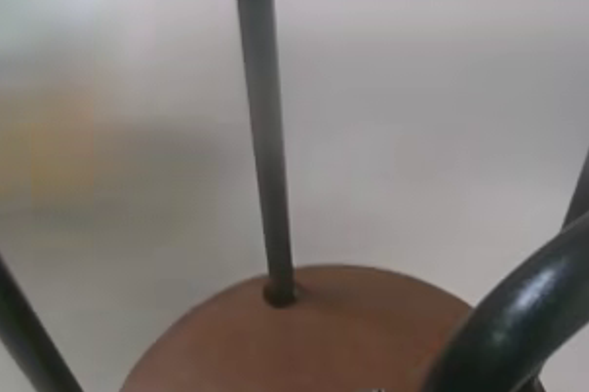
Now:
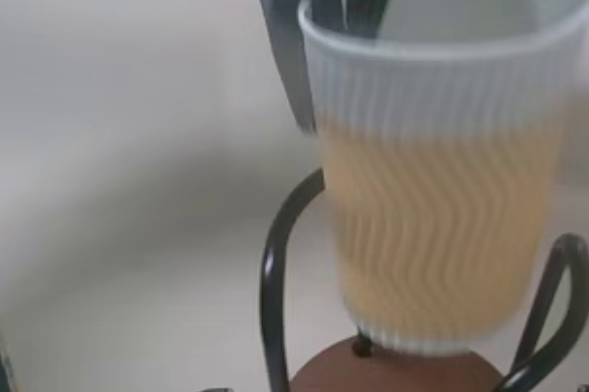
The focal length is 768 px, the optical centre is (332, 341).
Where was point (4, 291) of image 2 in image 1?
out of view
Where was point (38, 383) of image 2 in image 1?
out of view
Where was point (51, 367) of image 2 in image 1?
out of view
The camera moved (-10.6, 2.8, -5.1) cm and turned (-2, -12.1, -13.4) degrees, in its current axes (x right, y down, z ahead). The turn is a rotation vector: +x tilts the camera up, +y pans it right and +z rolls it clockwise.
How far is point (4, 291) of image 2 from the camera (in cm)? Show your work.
In image 1: out of view, so can't triangulate
Depth ≈ 35.4 cm
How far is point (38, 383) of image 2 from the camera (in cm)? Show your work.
In image 1: out of view, so can't triangulate
Depth ≈ 33.0 cm
